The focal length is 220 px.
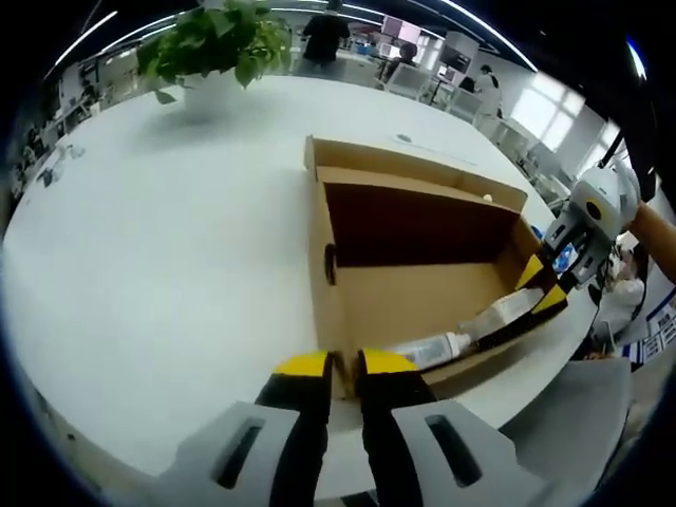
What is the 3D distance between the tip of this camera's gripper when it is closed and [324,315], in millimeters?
21

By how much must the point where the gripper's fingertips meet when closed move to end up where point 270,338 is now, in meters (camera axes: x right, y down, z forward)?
(-0.062, 0.025, 0.050)

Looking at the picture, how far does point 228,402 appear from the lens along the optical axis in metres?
0.131

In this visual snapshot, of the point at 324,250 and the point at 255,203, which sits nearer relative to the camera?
the point at 324,250

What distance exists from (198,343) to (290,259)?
0.416 feet

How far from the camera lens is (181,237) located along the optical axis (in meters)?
0.205

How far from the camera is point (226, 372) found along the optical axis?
0.479 ft

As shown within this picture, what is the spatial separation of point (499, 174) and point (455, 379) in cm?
67.7

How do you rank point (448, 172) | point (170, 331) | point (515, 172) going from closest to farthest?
1. point (170, 331)
2. point (448, 172)
3. point (515, 172)

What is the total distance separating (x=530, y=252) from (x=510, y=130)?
4781 millimetres

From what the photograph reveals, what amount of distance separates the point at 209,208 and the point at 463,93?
335.0cm

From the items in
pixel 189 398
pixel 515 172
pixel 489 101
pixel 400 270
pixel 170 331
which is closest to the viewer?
pixel 189 398

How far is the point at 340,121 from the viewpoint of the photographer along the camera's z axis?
473 mm

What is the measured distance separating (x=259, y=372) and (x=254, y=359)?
12mm

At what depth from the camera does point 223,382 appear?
0.458 feet

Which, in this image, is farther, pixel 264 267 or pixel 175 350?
pixel 264 267

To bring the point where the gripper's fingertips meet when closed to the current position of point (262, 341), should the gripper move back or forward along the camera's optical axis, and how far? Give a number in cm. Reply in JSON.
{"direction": "forward", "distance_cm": 4.6}

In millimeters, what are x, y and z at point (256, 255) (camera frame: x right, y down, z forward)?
(-93, 4, 218)

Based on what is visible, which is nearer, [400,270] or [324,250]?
[324,250]

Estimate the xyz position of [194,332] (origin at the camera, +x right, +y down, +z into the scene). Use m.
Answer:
(-0.135, 0.072, 0.156)

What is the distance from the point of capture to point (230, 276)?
0.647ft

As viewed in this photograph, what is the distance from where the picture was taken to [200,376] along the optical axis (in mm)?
136

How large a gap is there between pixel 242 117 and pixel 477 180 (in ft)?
1.676

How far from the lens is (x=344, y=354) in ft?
0.322

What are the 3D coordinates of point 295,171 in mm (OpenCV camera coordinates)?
(-76, -119, 314)

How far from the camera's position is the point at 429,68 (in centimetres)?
255.1

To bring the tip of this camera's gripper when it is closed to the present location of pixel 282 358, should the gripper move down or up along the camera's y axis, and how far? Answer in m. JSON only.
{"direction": "down", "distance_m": 0.040}
